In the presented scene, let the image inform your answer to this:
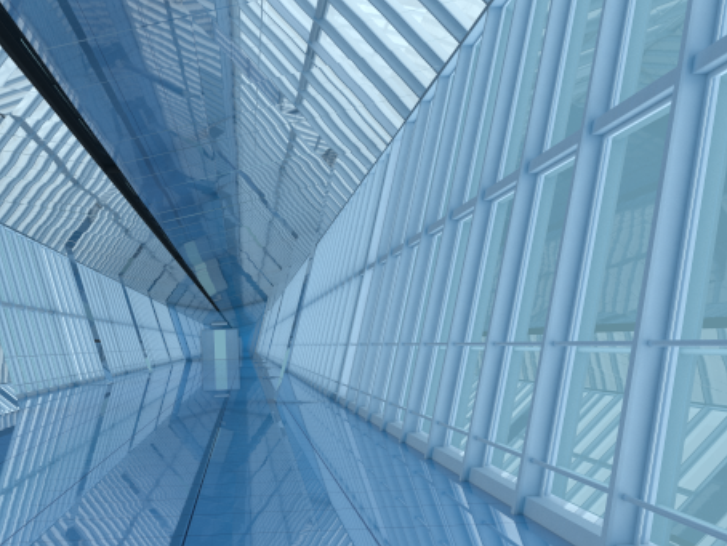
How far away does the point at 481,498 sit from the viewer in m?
9.38

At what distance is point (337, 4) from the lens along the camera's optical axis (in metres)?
12.9

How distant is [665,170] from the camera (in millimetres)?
6656

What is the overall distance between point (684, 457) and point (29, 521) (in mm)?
16804

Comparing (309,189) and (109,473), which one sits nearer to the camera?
(109,473)

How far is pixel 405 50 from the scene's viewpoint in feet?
53.5

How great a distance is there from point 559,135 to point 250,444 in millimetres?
10582

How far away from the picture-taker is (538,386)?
8.57m

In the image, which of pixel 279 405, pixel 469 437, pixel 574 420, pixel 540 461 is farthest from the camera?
pixel 279 405

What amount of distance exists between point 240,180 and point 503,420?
7.65 metres

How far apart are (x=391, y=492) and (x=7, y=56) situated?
5.11 m

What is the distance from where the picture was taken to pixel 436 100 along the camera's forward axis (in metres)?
18.8

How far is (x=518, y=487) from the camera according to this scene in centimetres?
855

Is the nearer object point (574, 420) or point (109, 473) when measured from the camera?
point (109, 473)

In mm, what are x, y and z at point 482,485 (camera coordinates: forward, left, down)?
(9938, -781, 1369)

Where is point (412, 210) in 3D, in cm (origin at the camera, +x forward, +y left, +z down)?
(1869, -65, -86)

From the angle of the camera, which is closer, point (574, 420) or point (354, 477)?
point (354, 477)

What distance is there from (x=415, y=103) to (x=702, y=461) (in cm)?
810

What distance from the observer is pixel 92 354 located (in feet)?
143

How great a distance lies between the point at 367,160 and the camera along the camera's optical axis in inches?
993

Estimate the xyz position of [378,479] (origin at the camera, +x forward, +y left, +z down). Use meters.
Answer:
(10.84, -0.09, 1.47)

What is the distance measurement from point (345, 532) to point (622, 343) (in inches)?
76.7

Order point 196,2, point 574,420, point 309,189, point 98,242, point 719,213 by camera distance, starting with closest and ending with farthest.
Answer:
1. point 196,2
2. point 574,420
3. point 719,213
4. point 309,189
5. point 98,242
